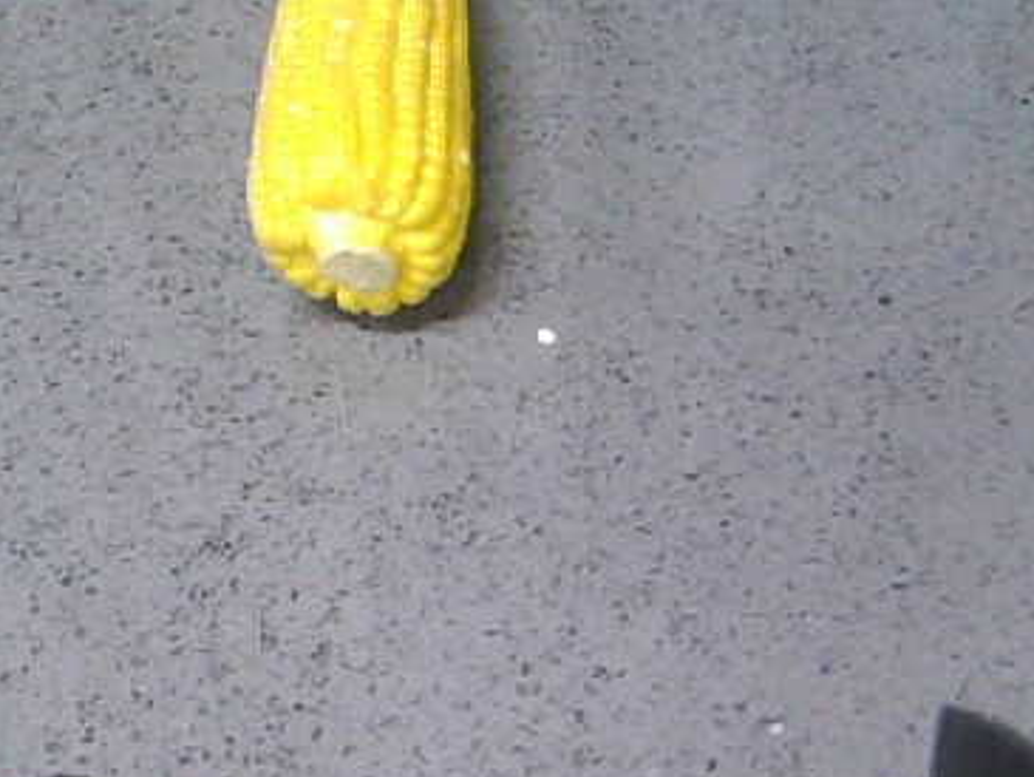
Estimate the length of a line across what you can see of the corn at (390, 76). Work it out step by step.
Real size ≈ 4.9 cm
Edge pixels: (264, 76), (468, 76)
Apparent size = 468 - 264 = 204 px
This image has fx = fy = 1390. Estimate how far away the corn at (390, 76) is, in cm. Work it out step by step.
Depth = focal length * real size / apparent size = 1390 * 4.9 / 204 = 33.4 cm
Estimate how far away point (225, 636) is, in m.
0.286
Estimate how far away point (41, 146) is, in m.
0.373
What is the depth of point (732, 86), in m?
0.385
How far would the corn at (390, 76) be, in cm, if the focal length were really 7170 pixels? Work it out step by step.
Depth = focal length * real size / apparent size = 7170 * 4.9 / 204 = 172.2 cm
